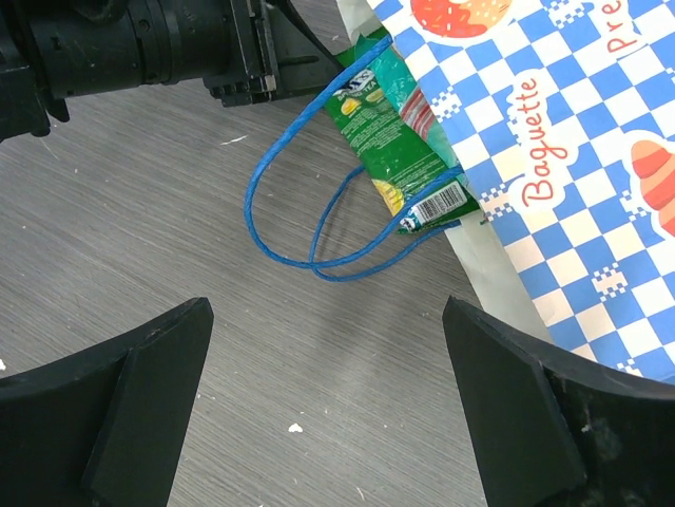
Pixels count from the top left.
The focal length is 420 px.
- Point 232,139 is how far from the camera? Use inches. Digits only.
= 14.2
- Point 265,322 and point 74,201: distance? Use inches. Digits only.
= 8.7
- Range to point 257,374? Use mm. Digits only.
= 325
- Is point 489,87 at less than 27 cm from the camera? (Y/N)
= Y
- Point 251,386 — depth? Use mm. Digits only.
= 324
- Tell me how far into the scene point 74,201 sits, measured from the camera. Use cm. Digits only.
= 38.2
